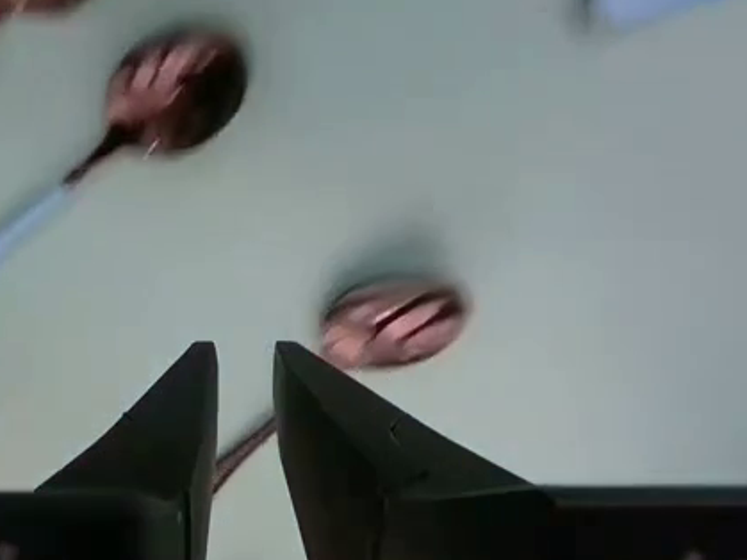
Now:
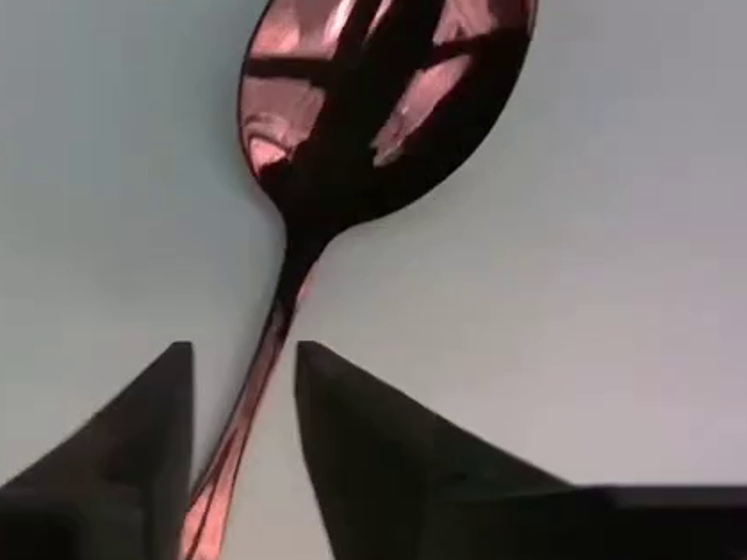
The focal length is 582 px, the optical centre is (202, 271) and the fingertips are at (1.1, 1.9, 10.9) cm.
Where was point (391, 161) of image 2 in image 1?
[410, 357]
